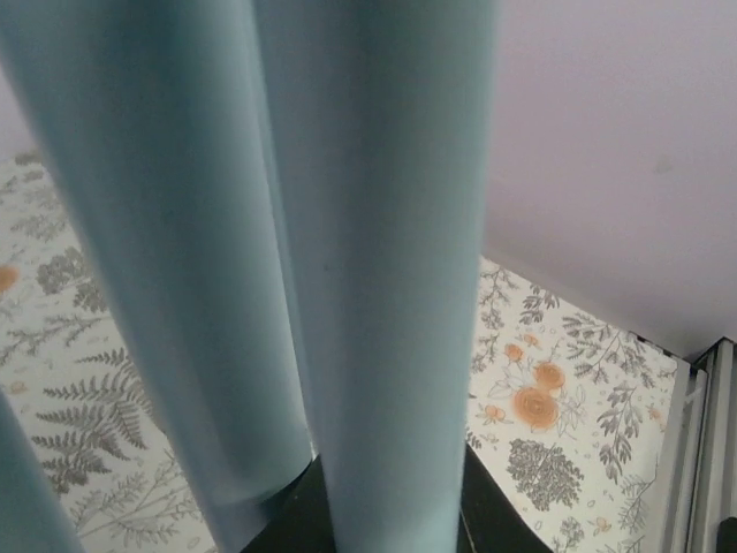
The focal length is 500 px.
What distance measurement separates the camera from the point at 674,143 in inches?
17.59

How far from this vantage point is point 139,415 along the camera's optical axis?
377 mm

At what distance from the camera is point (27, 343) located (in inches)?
15.83

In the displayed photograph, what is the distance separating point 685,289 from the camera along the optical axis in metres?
0.518

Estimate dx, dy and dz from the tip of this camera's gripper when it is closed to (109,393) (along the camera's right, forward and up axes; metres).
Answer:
(-0.202, 0.290, -0.054)

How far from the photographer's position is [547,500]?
0.376 metres

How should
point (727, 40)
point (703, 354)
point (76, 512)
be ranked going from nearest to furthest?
point (76, 512) → point (727, 40) → point (703, 354)

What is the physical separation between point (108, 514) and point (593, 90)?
1.713 ft

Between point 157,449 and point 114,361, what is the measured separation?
0.288 feet

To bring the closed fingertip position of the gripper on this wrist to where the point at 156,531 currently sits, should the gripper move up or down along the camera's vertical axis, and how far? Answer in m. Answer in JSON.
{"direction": "down", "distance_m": 0.130}

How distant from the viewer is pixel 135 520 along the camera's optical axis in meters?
0.328

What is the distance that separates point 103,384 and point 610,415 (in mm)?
427

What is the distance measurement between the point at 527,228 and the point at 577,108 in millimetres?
150

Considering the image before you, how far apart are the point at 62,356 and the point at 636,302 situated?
570 millimetres

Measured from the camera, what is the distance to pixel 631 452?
416 millimetres

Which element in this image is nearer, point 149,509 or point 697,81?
point 149,509

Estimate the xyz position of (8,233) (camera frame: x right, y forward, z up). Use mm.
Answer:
(-335, 476, 40)

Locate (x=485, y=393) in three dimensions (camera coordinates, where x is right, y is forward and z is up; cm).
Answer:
(10.3, 43.6, -10.3)

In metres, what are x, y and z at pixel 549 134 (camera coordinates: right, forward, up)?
(0.188, 0.506, 0.147)

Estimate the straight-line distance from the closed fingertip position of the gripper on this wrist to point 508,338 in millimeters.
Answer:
410

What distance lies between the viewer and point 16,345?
400mm

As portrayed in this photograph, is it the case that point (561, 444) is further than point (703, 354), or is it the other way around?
point (703, 354)

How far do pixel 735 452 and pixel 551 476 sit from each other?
18.6cm

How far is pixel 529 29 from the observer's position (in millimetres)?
462

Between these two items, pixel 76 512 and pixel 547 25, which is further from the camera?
pixel 547 25

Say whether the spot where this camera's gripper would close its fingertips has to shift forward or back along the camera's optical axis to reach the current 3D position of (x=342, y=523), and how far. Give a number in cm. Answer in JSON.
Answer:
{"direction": "back", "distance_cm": 3.6}

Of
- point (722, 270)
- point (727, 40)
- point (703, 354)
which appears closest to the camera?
point (727, 40)
